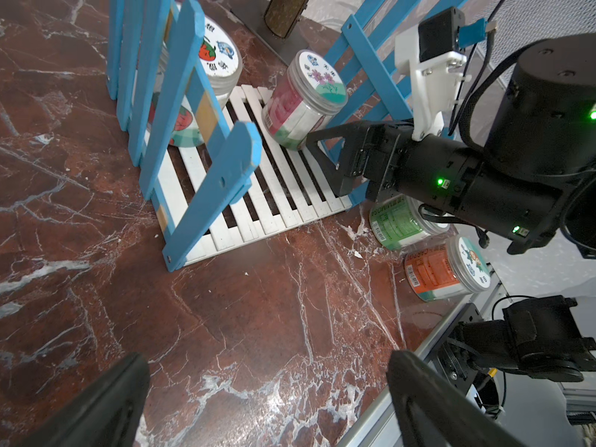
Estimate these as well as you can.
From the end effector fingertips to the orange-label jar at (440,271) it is 15.3 in.
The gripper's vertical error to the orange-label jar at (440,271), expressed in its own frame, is 5.8 in down.
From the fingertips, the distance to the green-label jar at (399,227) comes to 14.2 in.
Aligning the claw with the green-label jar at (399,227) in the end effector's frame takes 8.1 in right and 3.7 in down.
